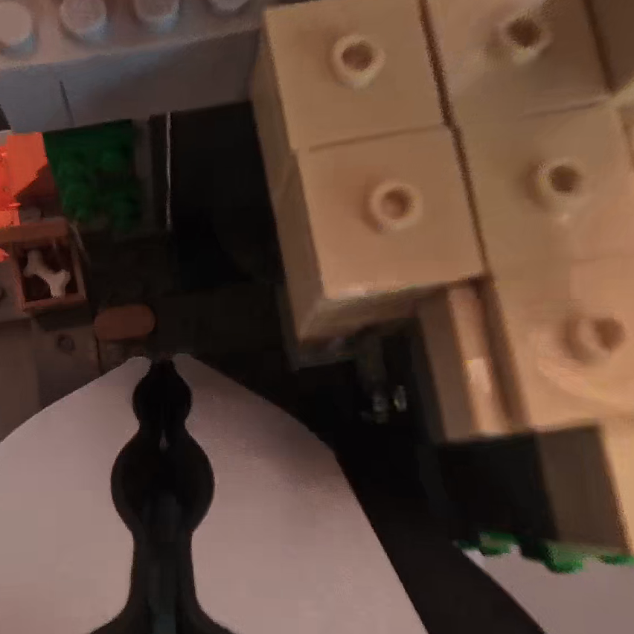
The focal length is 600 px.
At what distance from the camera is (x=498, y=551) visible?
0.098 metres

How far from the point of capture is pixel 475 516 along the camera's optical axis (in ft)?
0.319

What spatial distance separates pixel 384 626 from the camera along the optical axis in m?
0.070

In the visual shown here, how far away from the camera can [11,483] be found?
0.079 m

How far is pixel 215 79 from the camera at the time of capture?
0.256 ft

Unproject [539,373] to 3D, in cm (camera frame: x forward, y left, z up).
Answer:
(6.5, -2.0, -0.6)

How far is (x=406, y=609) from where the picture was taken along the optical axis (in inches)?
2.86

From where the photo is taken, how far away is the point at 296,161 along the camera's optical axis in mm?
66

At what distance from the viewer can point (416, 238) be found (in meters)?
0.066

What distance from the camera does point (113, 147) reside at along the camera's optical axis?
10.6 centimetres
